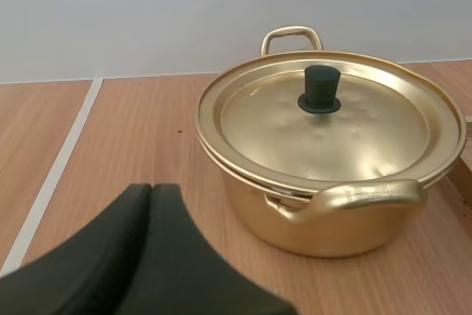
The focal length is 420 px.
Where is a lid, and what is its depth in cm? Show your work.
Location: (304, 122)
Opposite edges: (216, 78), (445, 172)
Apparent size = √((445 − 216)² + (172 − 78)²) = 248 px
Physical size ≈ 16.9 cm
Distance = focal length × physical size ÷ apparent size = 420 × 16.9 ÷ 248 = 28.6 cm
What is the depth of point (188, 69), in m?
0.500
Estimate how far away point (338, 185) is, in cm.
19.7
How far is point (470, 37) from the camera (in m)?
0.466
